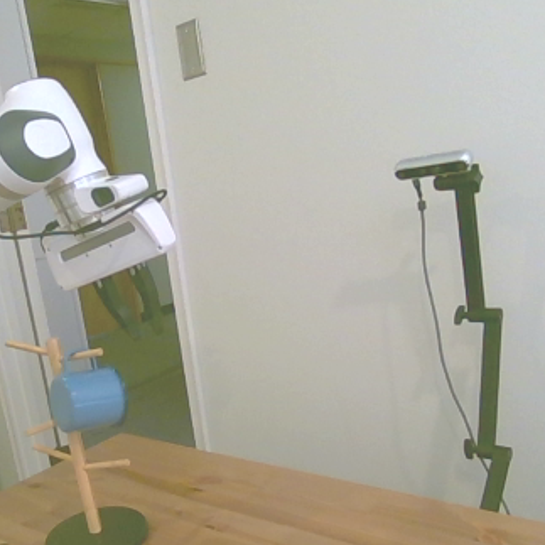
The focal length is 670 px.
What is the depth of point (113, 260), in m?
0.873
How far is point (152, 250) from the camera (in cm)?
83.8
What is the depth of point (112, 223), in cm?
84.9
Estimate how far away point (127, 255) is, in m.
0.859
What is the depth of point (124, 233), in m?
0.847
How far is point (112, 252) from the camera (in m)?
0.869
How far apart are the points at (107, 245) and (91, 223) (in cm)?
3.5
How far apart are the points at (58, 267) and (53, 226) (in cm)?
5.5
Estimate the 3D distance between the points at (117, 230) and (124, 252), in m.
0.029
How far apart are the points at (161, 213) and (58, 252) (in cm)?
17.1
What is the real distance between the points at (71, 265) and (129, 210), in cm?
14.1
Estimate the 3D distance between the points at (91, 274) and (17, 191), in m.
0.162
